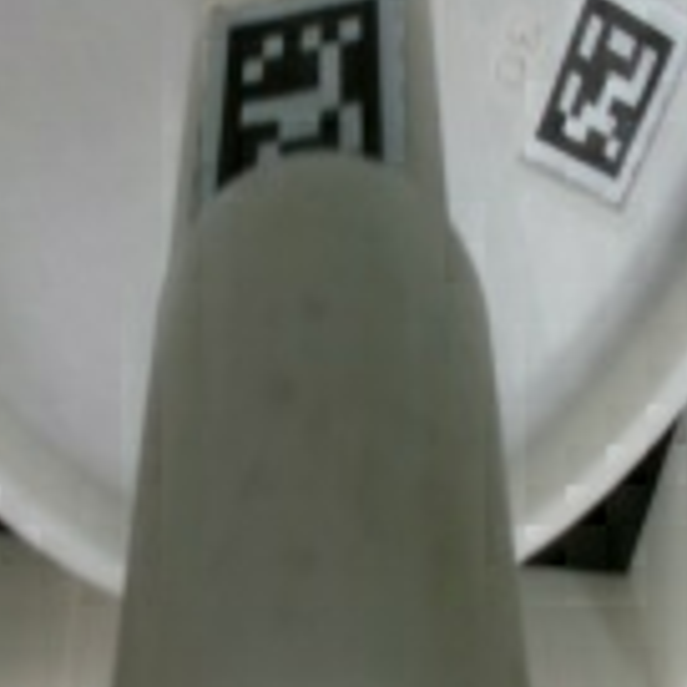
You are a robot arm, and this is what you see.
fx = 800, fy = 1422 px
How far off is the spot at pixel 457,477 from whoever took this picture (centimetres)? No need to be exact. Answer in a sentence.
I'd estimate 8 cm.
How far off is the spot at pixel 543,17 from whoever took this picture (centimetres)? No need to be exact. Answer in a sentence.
I'd estimate 16 cm.
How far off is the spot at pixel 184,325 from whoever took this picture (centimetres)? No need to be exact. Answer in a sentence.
I'd estimate 8 cm.
